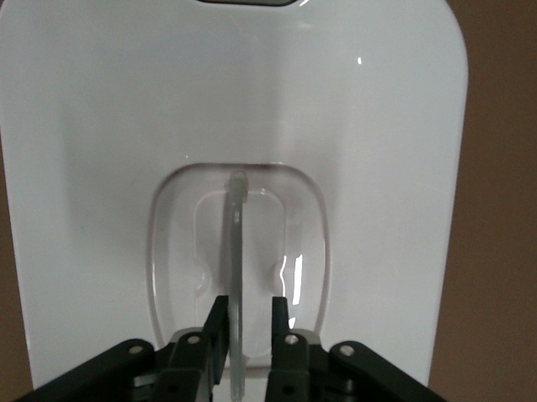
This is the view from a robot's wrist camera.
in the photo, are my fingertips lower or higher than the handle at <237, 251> Lower.
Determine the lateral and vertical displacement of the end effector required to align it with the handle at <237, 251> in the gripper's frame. Left: 0.7 centimetres and up: 3.8 centimetres.
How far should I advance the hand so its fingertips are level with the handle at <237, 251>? 0.6 centimetres.
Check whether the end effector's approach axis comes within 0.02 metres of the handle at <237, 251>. No.
